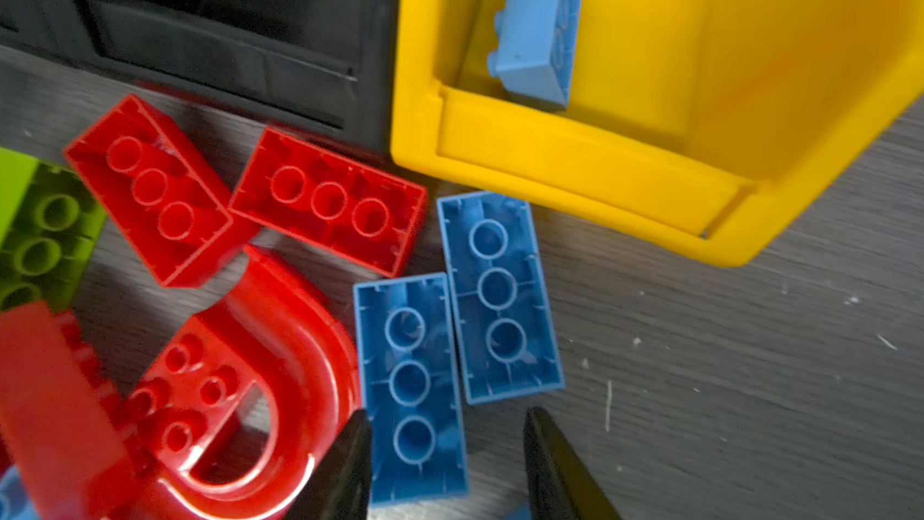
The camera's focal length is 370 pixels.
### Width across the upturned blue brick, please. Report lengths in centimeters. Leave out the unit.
3.0

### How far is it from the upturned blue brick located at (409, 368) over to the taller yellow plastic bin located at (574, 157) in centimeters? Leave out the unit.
8.3

